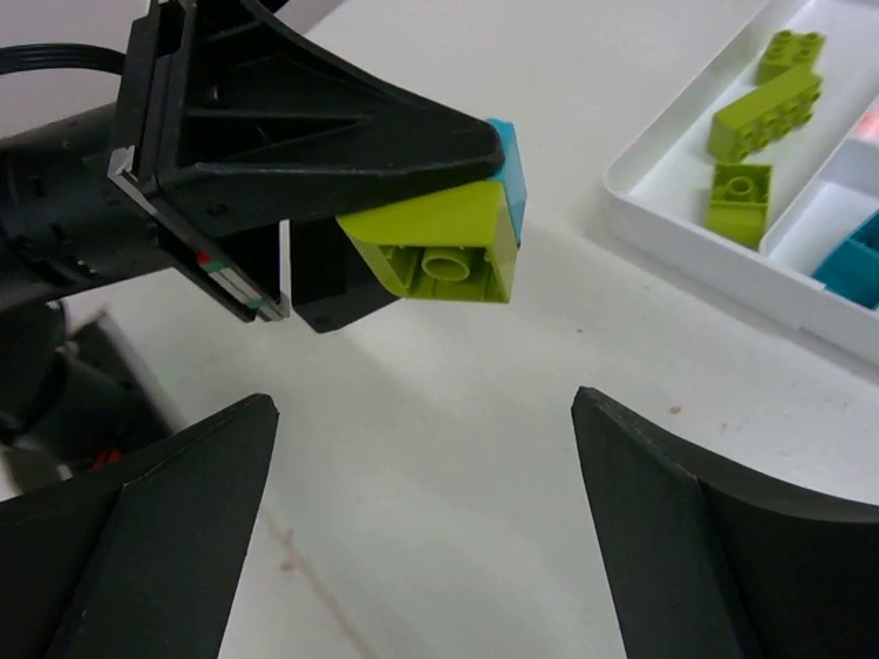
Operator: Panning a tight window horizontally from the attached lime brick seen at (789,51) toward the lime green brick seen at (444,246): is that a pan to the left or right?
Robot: left
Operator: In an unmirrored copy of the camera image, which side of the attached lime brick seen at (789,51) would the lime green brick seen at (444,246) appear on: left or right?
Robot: left
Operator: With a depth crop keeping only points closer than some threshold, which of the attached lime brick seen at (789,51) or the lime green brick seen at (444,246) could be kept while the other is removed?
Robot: the lime green brick
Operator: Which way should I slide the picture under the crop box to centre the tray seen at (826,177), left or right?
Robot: left
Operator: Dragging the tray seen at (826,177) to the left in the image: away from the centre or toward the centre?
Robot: toward the centre
